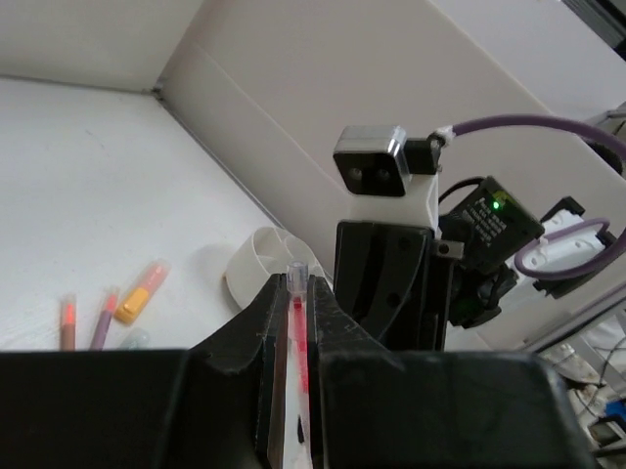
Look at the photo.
| depth of pixel column 318, row 130 | 84.1cm |
| which nearer pixel column 571, row 157 or pixel column 77, row 208 | pixel column 77, row 208 |
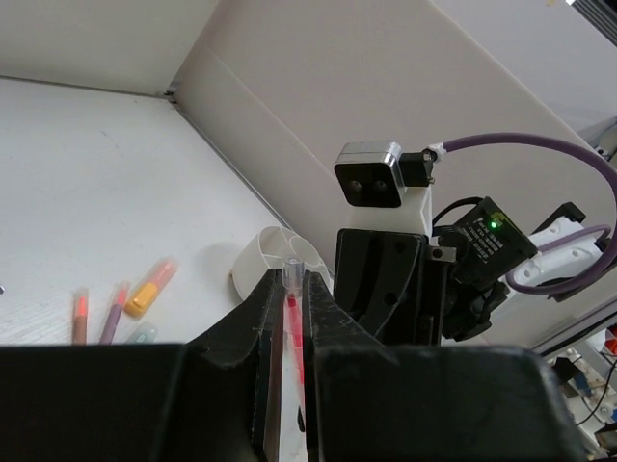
| depth of pixel column 141, row 191 | 61.2cm |
| which nearer pixel column 335, row 106 or pixel column 331, row 340 | pixel column 331, row 340 |
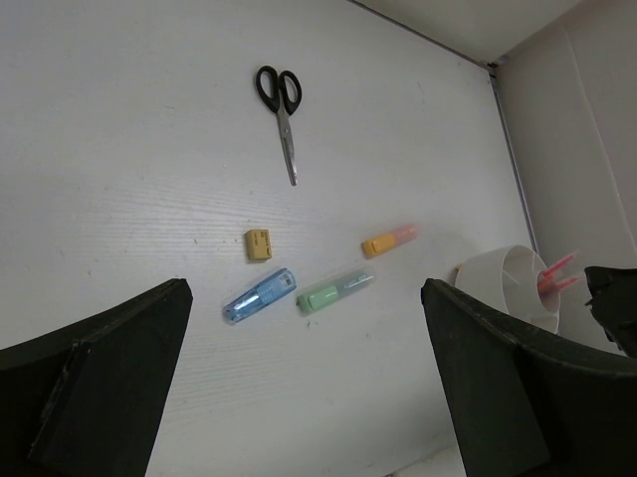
| depth of pixel column 435, row 297 | 13.7cm |
| which nearer pixel column 342, row 250 or pixel column 76, row 454 | pixel column 76, row 454 |
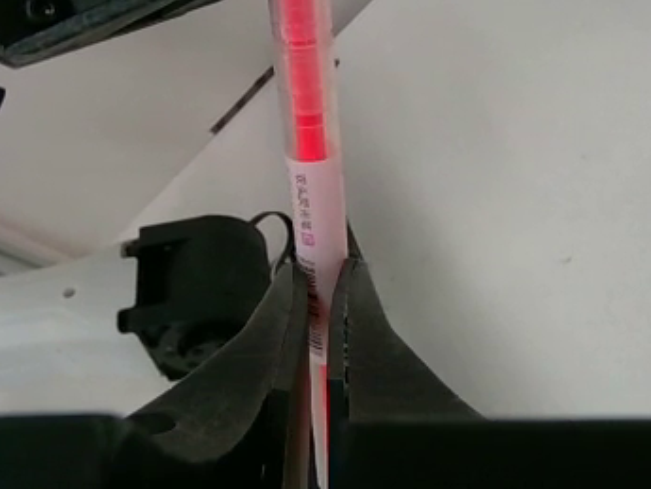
| depth of pixel column 325, row 97 | 12.6cm |
| which nearer pixel column 212, row 134 or pixel column 238, row 272 | pixel column 238, row 272 |
